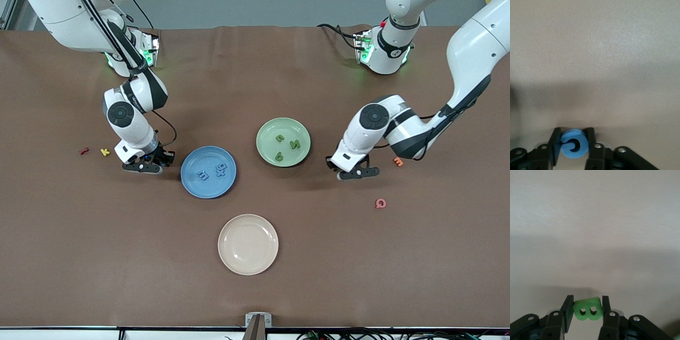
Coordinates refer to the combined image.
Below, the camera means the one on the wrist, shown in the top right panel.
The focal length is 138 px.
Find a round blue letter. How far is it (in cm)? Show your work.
Location: (574, 144)
Opposite edges: (574, 129), (574, 158)
Span in pixels = 158 − 129 = 29 px
Physical span ≈ 3.3 cm
Depth = focal length × physical span / span in pixels = 138 × 3.3 / 29 = 15.7 cm
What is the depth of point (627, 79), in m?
0.15
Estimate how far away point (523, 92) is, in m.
0.15
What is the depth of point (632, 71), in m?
0.15
